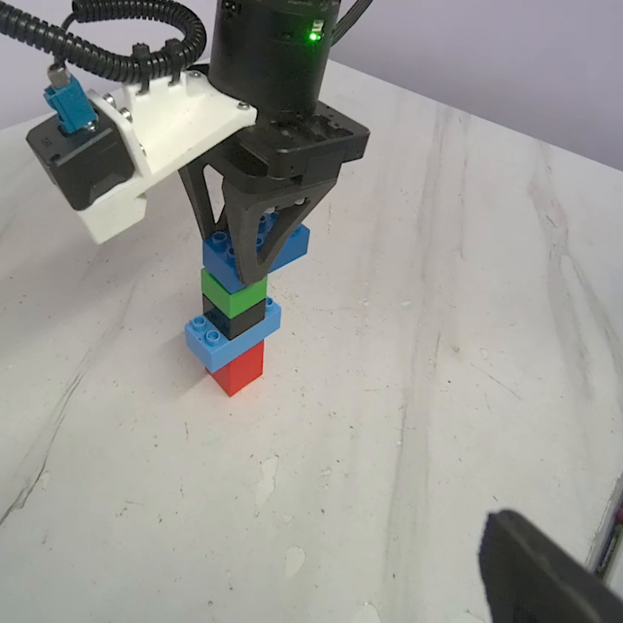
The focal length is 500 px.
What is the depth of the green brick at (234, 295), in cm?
32.0
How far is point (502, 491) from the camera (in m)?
0.33
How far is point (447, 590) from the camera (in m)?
0.29
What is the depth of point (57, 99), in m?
0.19
